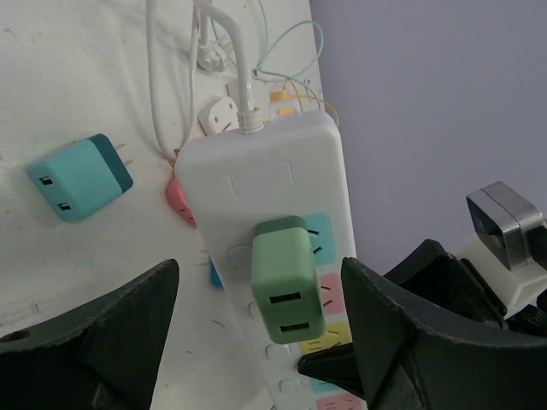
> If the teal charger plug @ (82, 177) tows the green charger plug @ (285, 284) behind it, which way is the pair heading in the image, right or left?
Left.
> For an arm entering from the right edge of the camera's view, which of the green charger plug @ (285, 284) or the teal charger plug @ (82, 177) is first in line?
The green charger plug.
